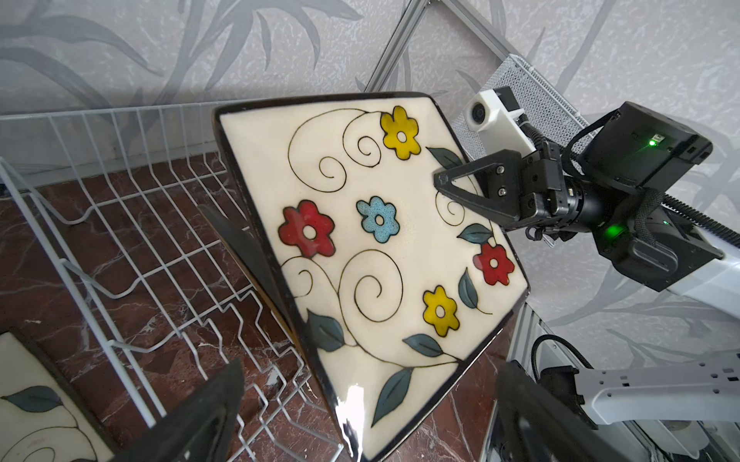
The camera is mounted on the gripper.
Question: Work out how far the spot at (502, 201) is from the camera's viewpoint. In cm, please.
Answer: The depth is 23.8cm.

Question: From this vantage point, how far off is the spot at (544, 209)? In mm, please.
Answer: Roughly 224mm from the viewpoint.

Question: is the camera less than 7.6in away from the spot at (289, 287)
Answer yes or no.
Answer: Yes.

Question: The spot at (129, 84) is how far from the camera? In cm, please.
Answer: The spot at (129, 84) sits about 36.1cm away.

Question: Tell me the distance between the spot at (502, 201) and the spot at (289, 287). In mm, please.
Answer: About 199mm.

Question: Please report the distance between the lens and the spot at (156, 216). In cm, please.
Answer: The camera is 38.5cm from the spot at (156, 216).

